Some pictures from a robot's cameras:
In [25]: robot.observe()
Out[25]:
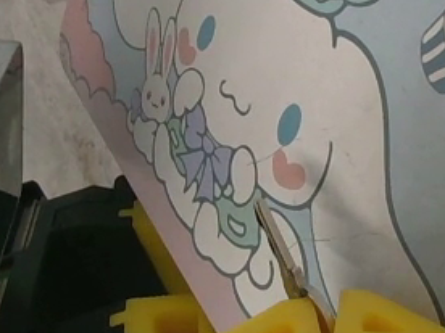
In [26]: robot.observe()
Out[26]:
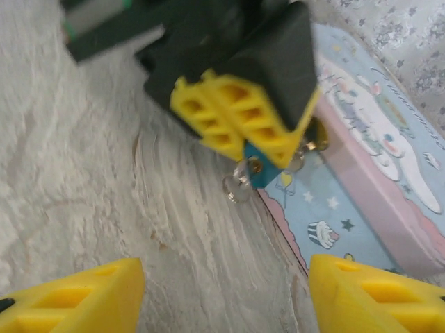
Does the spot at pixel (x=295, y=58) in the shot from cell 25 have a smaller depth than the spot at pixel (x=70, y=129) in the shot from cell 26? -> Yep.
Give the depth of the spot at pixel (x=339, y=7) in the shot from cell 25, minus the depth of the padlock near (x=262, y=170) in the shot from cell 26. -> -2.7cm.
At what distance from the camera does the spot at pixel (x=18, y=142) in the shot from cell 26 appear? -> 13.8cm.
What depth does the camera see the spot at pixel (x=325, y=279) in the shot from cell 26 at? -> 8.0cm.
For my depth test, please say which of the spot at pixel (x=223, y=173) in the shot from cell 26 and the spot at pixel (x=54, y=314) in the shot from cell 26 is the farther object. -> The spot at pixel (x=223, y=173) in the shot from cell 26.
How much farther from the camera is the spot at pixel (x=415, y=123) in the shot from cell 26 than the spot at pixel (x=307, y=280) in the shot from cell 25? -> 8.3cm.
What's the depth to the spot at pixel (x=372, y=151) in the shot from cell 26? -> 14.5cm.
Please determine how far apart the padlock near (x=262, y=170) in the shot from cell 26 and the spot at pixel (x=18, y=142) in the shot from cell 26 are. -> 12.5cm.
